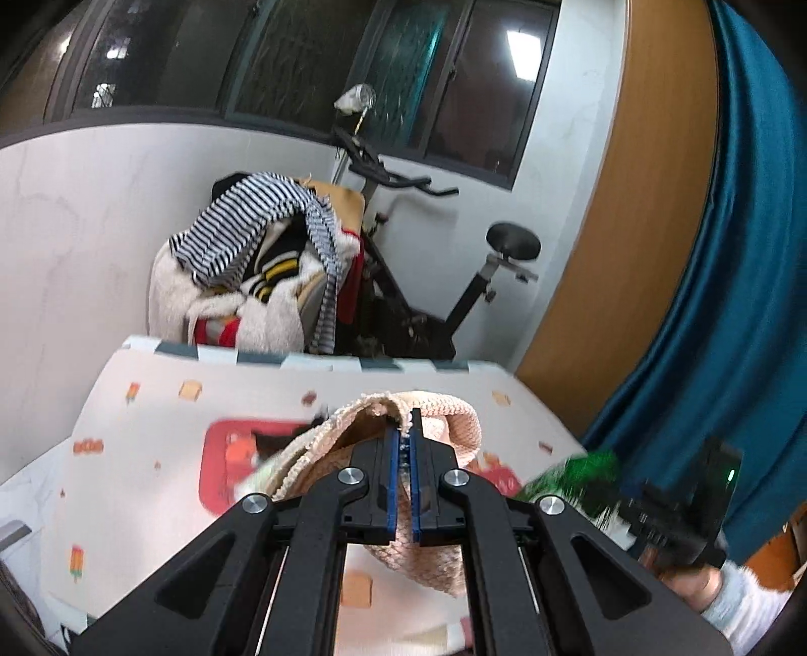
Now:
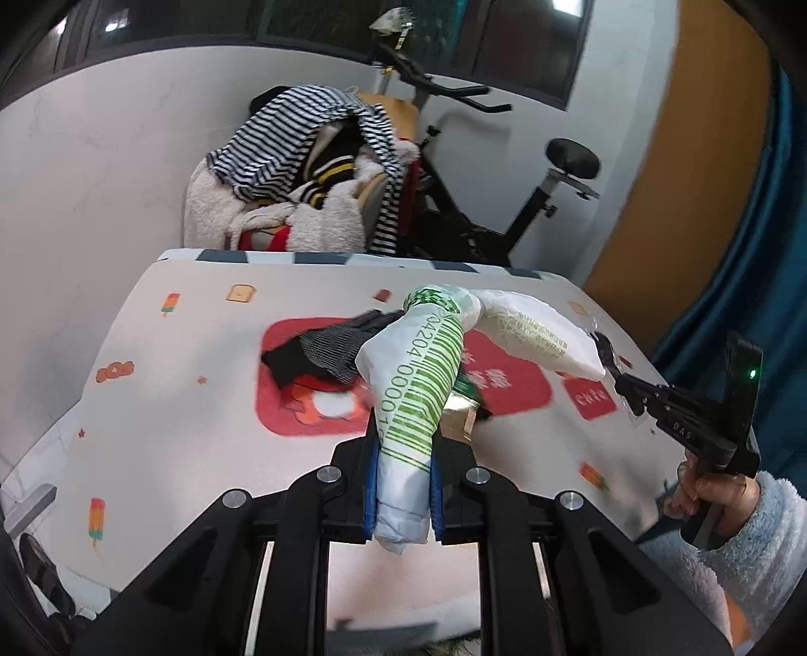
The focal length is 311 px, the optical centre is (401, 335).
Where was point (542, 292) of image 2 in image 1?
[465, 387]
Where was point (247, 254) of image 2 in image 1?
[198, 349]
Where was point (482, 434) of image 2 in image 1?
hidden
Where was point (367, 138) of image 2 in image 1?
[311, 235]
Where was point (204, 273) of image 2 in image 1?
[160, 367]
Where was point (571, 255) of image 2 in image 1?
[513, 335]
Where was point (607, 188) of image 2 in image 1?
[548, 268]
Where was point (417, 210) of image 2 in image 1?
[364, 297]
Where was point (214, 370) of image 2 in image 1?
[167, 458]
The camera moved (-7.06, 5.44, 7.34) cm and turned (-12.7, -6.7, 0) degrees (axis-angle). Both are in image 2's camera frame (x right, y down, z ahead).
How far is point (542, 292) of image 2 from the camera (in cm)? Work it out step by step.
In image 1: (465, 387)
Lens distortion: too large to triangulate
Estimated depth ≈ 62.0 cm
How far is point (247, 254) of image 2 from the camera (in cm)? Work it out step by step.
In image 1: (198, 349)
Lens distortion: too large to triangulate
Estimated depth ≈ 51.3 cm
